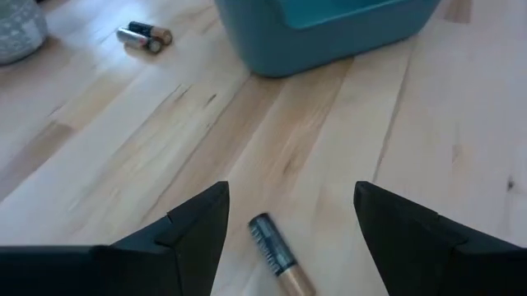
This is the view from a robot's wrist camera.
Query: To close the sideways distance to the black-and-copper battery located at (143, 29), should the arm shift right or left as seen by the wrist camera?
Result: Left.
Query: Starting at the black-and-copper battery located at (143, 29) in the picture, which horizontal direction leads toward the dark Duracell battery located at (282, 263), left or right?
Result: Right.
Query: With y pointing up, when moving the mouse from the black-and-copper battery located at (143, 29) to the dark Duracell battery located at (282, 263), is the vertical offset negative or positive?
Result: Negative.
